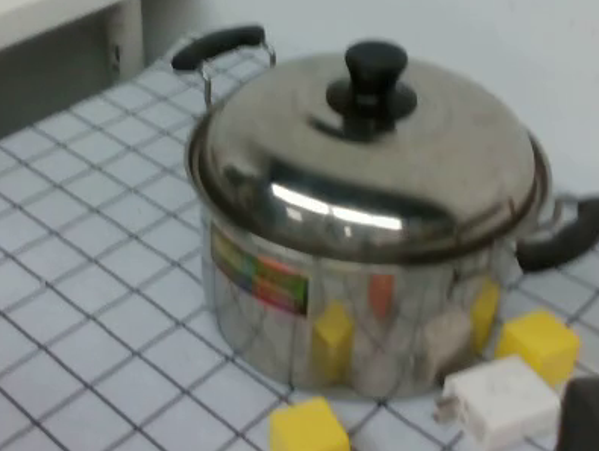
lid pixel: (x=385, y=160)
the point at (x=401, y=448) depth value: 55 cm
